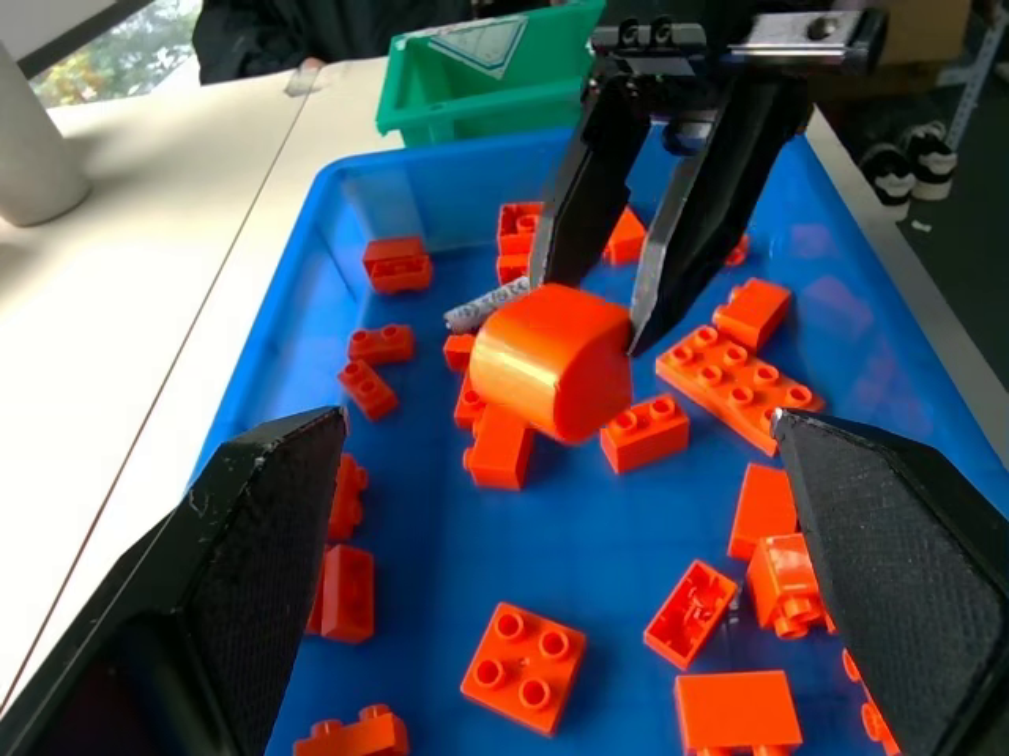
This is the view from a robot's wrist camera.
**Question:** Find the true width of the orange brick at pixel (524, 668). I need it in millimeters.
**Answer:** 30 mm

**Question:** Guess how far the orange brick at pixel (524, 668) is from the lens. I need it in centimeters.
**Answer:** 18.7 cm

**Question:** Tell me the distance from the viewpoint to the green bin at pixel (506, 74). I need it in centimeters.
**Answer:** 41.3 cm

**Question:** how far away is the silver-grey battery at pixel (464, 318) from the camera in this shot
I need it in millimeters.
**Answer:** 290 mm

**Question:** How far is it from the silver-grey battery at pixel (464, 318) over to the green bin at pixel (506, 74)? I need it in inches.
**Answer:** 8.5 in

